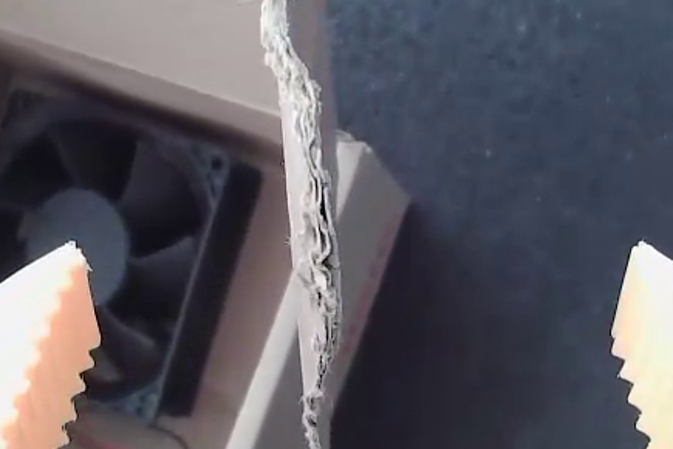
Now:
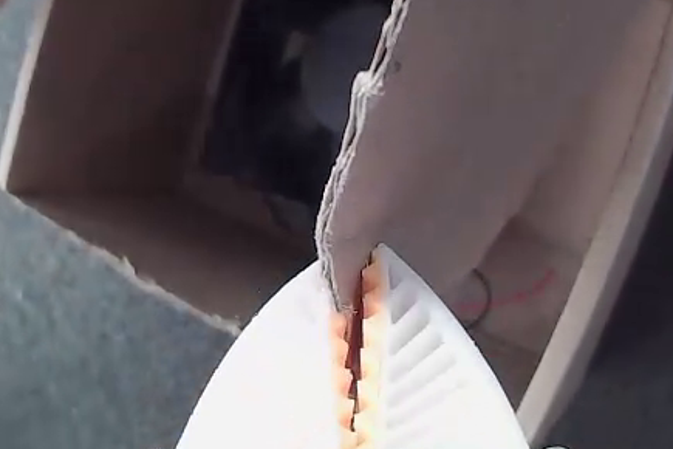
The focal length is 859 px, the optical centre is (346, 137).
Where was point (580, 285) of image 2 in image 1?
[227, 444]
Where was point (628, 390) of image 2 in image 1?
out of view
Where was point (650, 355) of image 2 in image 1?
out of view
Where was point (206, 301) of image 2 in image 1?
out of view
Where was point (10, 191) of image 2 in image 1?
out of view
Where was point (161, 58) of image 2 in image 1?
out of view
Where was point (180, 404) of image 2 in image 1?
out of view
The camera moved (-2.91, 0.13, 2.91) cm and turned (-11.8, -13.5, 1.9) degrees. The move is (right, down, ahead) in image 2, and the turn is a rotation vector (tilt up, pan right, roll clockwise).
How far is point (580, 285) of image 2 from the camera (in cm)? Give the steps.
Same point in image 1: (227, 444)
Lens distortion: too large to triangulate
Estimated depth ≈ 17.0 cm
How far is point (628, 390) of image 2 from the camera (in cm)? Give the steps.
Same point in image 1: out of view, so can't triangulate
Estimated depth ≈ 24.7 cm
